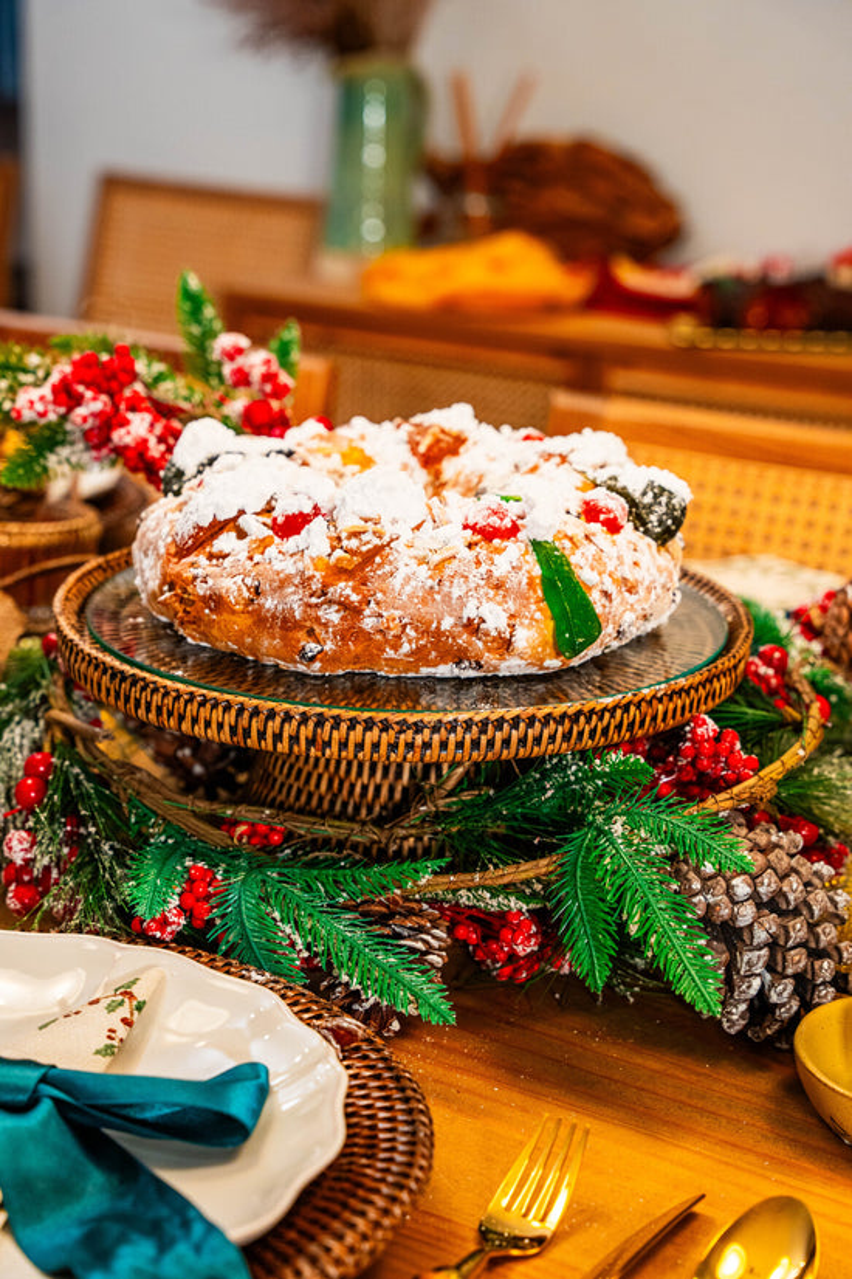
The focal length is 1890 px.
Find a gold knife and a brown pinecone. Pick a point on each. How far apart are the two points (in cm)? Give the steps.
Gold knife: at (642, 1242), depth ≈ 71.7 cm
Brown pinecone: at (409, 935), depth ≈ 85.2 cm
Gap in the image plane ≈ 13.1 cm
Depth gap = 85.2 − 71.7 = 13.5 cm
Straight-line distance = √(gap in the image plane² + depth gap²) = √(13.1² + 13.5²) = 18.8 cm
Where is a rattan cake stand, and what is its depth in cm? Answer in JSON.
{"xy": [389, 712], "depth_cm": 81.3}
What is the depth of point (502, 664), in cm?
86.4
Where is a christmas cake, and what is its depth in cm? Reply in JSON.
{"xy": [412, 544], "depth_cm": 86.6}
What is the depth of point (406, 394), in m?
2.248
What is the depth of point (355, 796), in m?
0.917
